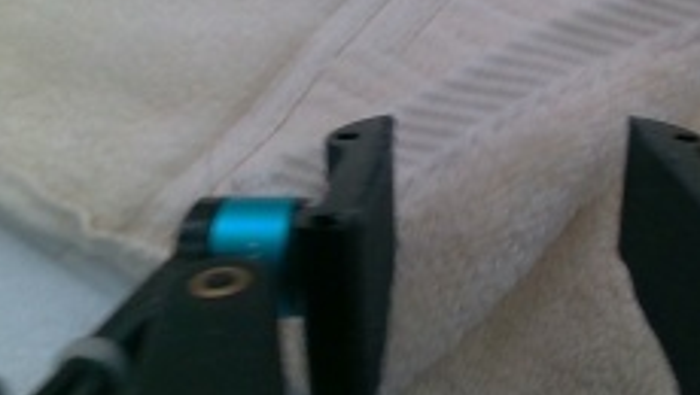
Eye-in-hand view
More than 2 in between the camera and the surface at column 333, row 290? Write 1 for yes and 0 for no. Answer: 1
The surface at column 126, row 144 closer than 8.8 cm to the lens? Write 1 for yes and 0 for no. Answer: 0
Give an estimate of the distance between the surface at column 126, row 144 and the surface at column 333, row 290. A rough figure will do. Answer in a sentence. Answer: The surface at column 333, row 290 lies at a distance from the surface at column 126, row 144 of about 8 cm.
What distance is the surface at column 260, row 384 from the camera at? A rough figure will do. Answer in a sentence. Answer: Seen from the camera, the surface at column 260, row 384 lies at a depth of 6 cm.
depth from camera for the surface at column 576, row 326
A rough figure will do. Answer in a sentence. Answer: The surface at column 576, row 326 appears at a camera distance of 12 cm.
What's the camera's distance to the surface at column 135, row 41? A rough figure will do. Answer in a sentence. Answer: The surface at column 135, row 41 lies at roughly 15 cm from the camera.
